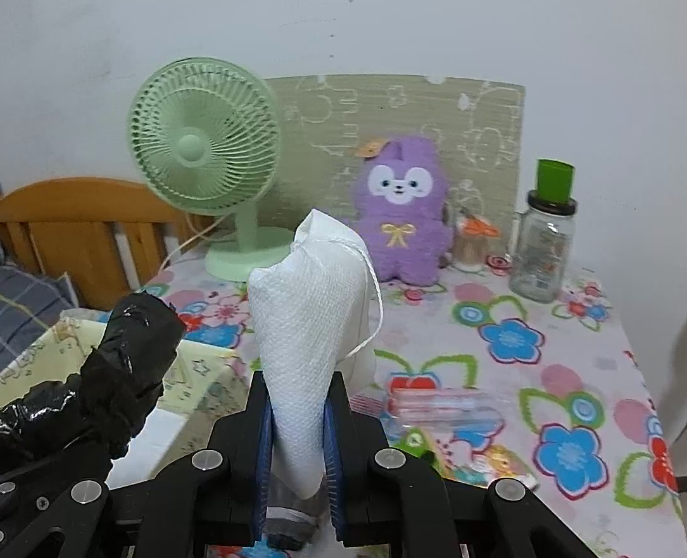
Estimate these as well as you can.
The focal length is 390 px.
sensor-to-purple plush toy @ (403,219) distance - 52.0 centimetres.
d(the green desk fan @ (204,149), the white cloth pouch @ (315,314)) - 39.6 centimetres.
the green cap @ (554,182) distance from the purple plush toy @ (403,219) - 21.2 centimetres.
measured depth of the green desk fan @ (204,149) - 42.5 centimetres.
camera range to the white cloth pouch @ (315,314) - 10.0 centimetres.
the green cap @ (554,182) depth - 42.9 centimetres.
